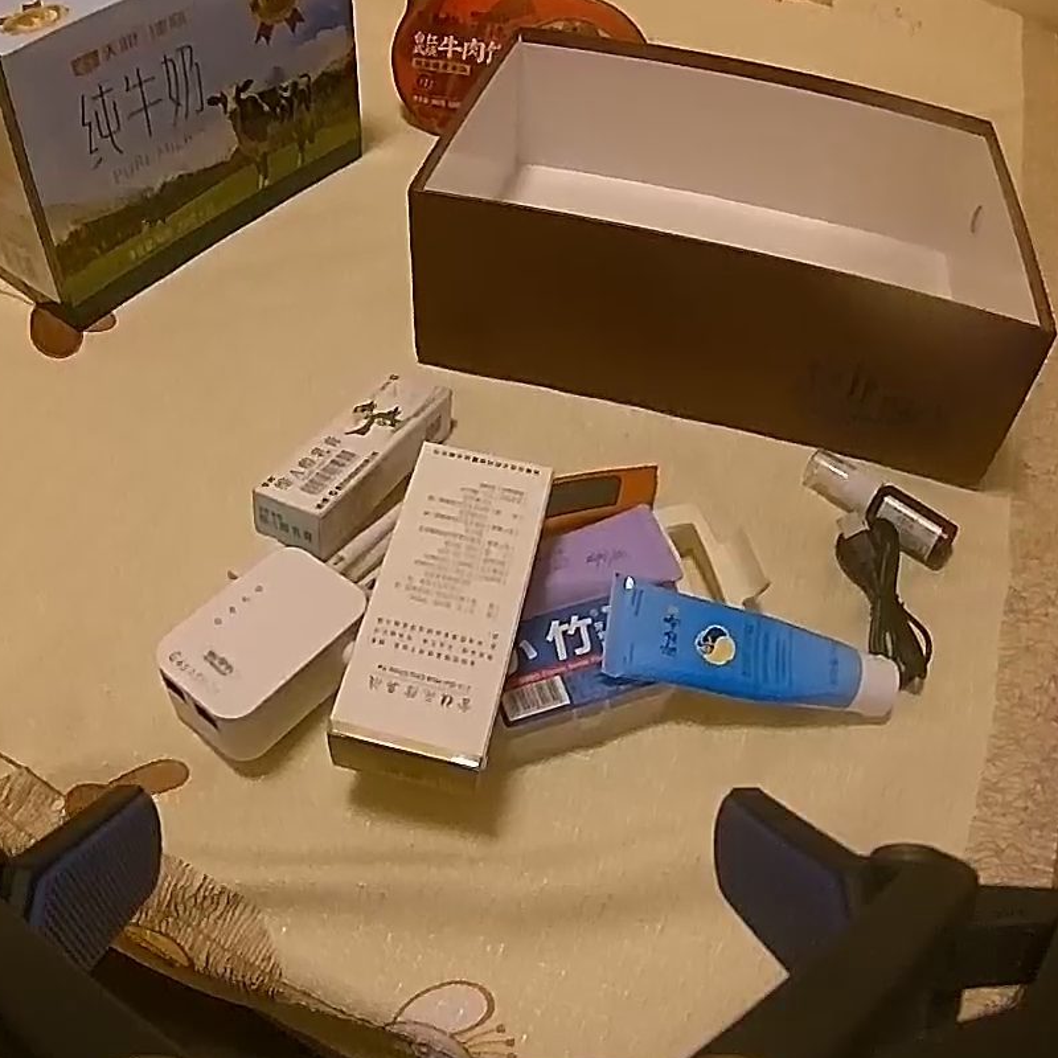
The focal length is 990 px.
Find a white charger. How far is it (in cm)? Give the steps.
Pixel: (251, 665)
Edges: (183, 720), (352, 580)
Span in pixels = √((352 − 183)² + (720 − 580)²) = 219 px
Physical span ≈ 9.4 cm
Distance = focal length × physical span / span in pixels = 990 × 9.4 / 219 = 42.5 cm
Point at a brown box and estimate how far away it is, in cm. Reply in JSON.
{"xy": [669, 295], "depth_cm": 47.6}
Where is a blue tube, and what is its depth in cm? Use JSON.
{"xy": [669, 635], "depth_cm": 41.1}
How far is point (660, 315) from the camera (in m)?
0.488
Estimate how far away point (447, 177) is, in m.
0.534
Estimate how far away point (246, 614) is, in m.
0.415
